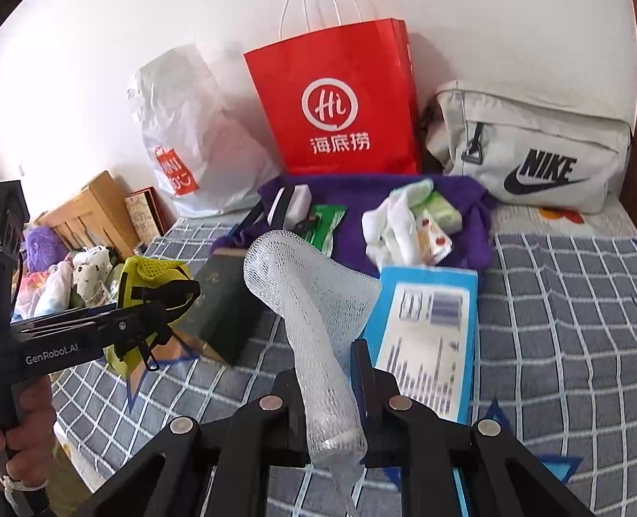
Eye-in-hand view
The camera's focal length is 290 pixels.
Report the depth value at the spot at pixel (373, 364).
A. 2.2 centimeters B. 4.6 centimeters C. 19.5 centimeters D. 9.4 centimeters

C. 19.5 centimeters

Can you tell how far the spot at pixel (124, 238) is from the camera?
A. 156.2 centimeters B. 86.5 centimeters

B. 86.5 centimeters

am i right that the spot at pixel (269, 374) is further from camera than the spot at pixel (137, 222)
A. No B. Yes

A. No

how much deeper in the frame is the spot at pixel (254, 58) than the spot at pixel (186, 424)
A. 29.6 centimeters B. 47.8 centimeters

A. 29.6 centimeters

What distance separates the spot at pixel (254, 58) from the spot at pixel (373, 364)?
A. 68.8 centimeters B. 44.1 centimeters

B. 44.1 centimeters

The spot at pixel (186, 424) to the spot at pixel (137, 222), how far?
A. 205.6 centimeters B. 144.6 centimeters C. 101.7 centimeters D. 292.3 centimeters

C. 101.7 centimeters

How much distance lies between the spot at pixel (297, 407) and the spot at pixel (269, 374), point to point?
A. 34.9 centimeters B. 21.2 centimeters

B. 21.2 centimeters

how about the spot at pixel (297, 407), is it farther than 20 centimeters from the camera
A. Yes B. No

B. No

